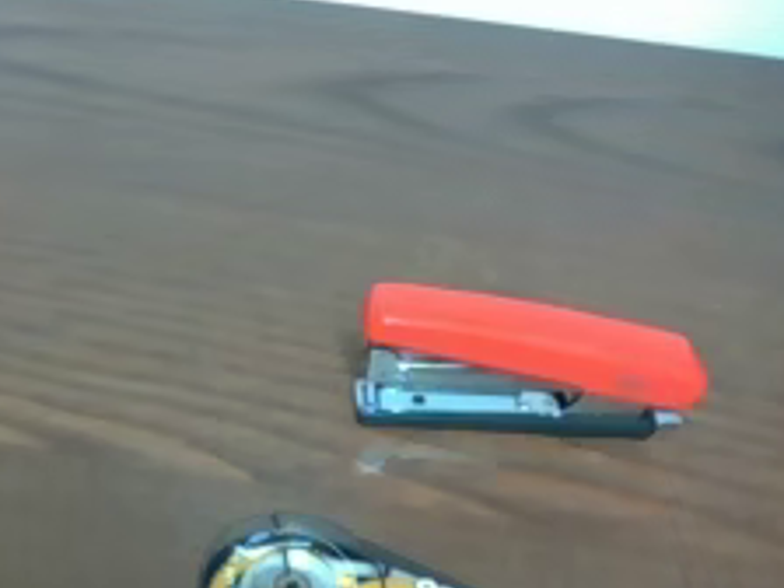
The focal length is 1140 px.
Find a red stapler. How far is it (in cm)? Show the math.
Pixel: (484, 362)
Edge pixels: (367, 353), (703, 372)
Size in pixels = √((703 - 367)² + (372 - 353)²) = 337 px
Physical size ≈ 9.8 cm
Depth = focal length × physical size / size in pixels = 1140 × 9.8 / 337 = 33.2 cm
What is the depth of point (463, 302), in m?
0.34
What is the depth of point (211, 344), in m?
0.37
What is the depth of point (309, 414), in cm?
35.1
